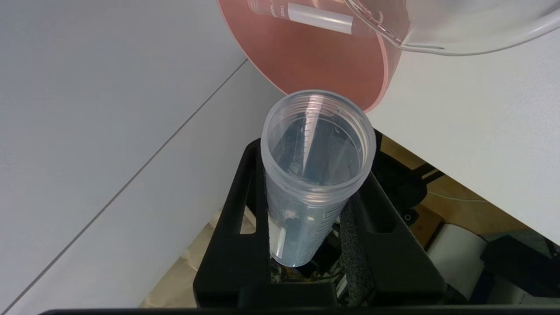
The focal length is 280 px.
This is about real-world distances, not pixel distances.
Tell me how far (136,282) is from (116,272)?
97 millimetres

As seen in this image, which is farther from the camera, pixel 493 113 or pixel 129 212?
pixel 129 212

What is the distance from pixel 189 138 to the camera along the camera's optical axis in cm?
42.0

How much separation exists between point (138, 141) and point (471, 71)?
34.2cm

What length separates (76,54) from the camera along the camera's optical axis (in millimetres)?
223

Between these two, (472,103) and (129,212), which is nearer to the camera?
(472,103)

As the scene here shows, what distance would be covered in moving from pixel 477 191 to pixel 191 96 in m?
0.37

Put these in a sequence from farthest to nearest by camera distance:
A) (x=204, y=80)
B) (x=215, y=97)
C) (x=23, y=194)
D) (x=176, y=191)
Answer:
1. (x=176, y=191)
2. (x=215, y=97)
3. (x=204, y=80)
4. (x=23, y=194)

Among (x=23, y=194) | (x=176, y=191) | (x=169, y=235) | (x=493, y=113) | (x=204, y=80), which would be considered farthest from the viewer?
(x=169, y=235)

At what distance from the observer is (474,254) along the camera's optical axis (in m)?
1.64

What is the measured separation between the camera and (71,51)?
0.22m

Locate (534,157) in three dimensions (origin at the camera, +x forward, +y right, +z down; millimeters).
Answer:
(240, 221, 2)

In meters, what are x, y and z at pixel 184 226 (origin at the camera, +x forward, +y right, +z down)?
(0.586, -0.192, 0.148)

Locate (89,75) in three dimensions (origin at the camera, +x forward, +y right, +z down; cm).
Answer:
(24.1, -16.2, -6.9)

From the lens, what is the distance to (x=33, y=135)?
0.763ft

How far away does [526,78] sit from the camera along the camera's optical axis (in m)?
0.19

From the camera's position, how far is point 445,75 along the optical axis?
23.6 centimetres

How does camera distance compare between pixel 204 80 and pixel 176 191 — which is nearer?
pixel 204 80

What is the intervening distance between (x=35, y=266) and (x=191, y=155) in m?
0.23

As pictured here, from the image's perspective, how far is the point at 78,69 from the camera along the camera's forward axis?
0.758 ft

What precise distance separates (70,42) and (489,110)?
33.9 centimetres

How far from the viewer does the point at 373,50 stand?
0.752ft

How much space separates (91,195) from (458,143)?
409 mm
